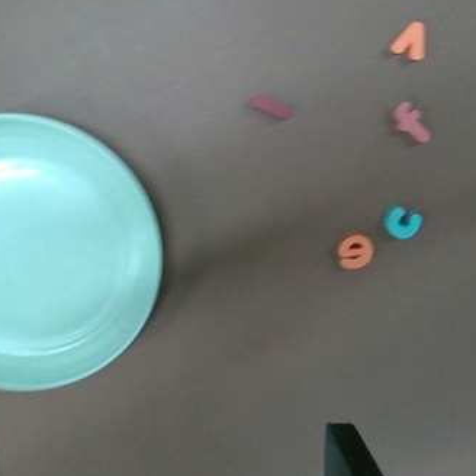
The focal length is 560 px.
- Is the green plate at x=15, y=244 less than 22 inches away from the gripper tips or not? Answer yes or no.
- yes
